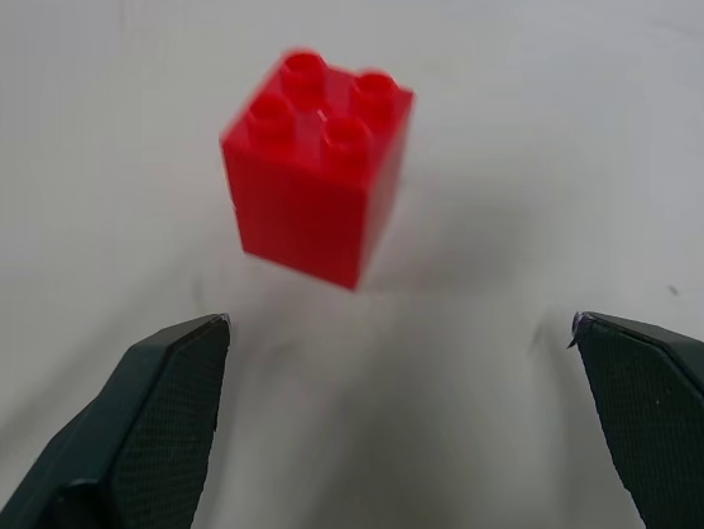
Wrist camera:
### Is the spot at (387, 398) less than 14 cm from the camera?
Yes

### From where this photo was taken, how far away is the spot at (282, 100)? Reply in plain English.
The camera is separated from the spot at (282, 100) by 9.1 cm.

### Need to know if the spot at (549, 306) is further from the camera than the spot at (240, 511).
Yes

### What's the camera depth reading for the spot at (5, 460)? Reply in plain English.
The spot at (5, 460) has a depth from the camera of 8.9 cm.

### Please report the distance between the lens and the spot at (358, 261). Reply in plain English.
In this image, the depth of the spot at (358, 261) is roughly 10.3 cm.

